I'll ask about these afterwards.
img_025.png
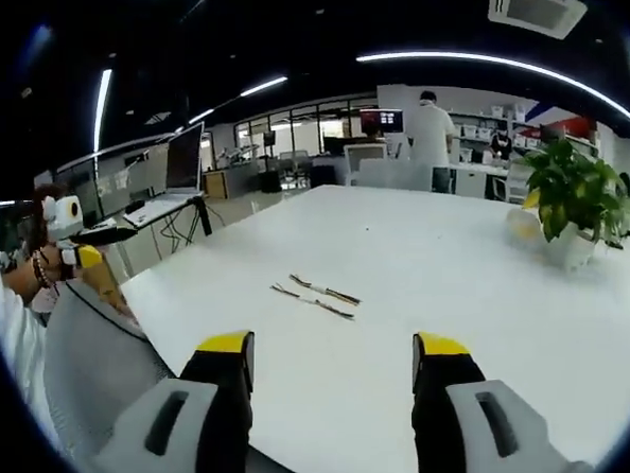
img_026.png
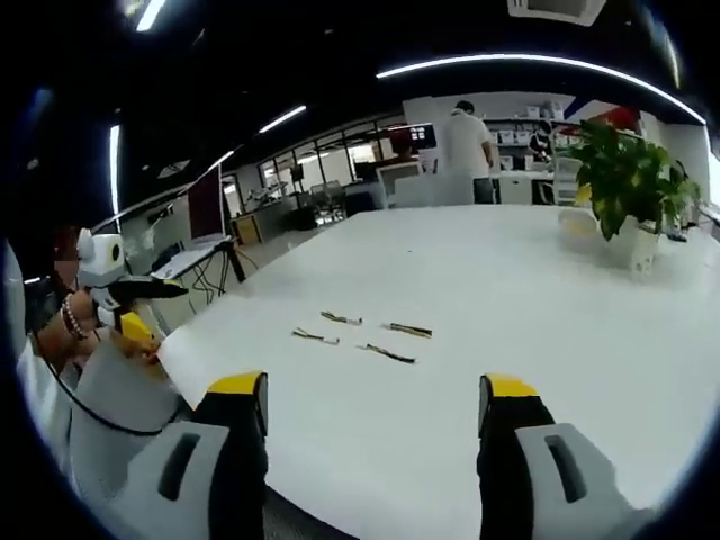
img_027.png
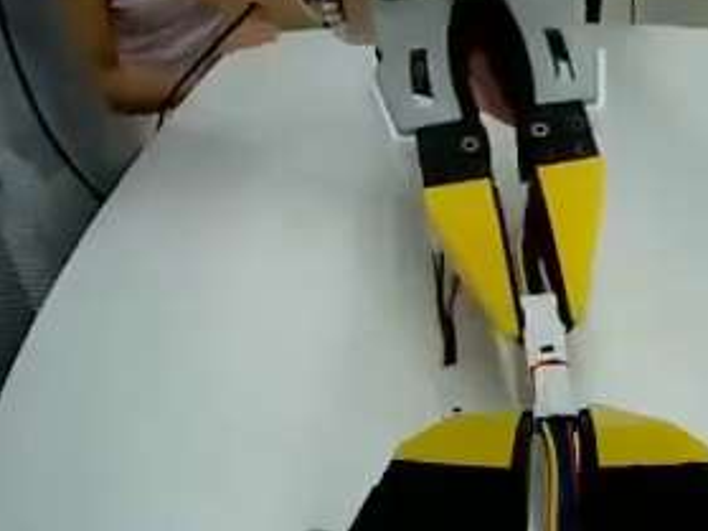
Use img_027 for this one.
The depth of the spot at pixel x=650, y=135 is 12.8 inches.
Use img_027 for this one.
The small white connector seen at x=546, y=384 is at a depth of 5.2 inches.
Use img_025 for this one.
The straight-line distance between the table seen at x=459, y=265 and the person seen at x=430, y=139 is 86.2 inches.
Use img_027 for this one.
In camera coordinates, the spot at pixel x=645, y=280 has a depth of 8.9 inches.
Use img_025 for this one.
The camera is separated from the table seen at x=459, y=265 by 16.2 inches.
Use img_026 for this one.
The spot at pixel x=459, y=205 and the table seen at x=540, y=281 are 32.1 inches apart.
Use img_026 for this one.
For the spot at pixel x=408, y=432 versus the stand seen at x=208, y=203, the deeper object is the stand seen at x=208, y=203.
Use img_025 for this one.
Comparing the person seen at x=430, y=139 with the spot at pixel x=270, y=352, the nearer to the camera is the spot at pixel x=270, y=352.
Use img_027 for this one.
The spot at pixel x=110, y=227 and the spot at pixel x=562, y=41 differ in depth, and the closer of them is the spot at pixel x=562, y=41.
